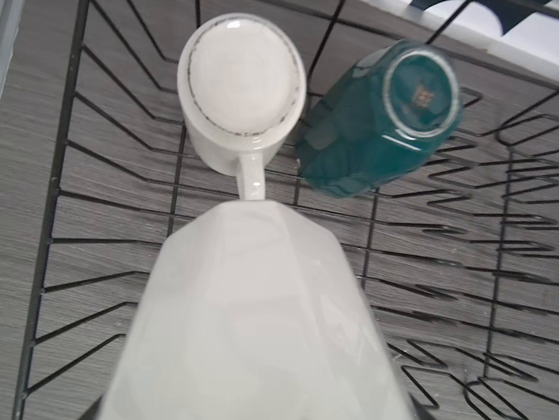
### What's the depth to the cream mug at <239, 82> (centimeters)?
18.3 centimeters

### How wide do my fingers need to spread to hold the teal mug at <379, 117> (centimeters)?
7.4 centimeters

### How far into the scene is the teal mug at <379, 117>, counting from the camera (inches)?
6.6 inches

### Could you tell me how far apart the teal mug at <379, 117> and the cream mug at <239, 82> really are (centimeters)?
8.4 centimeters

